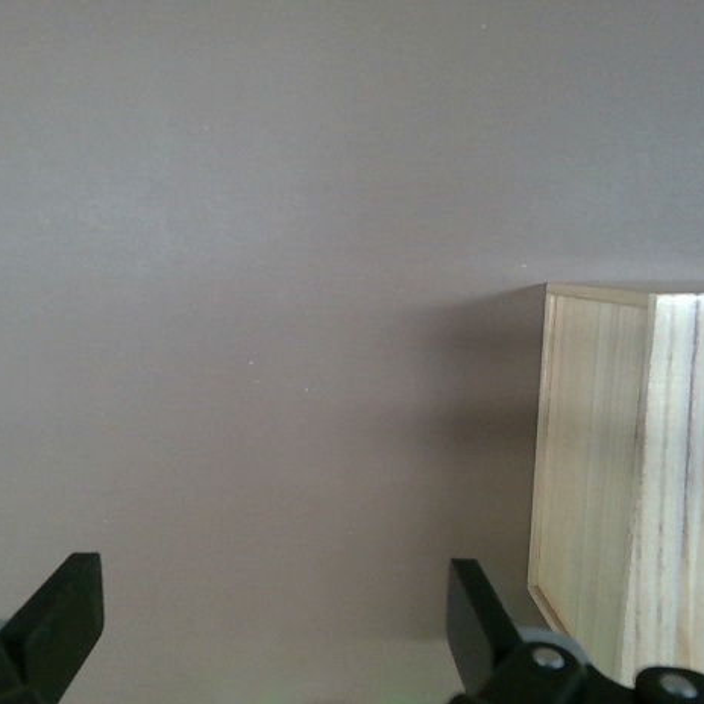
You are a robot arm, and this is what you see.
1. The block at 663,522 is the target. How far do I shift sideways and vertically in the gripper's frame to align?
Go 26.8 cm to the right and 7.2 cm down.
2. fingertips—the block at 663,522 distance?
Looks like 38.0 cm.
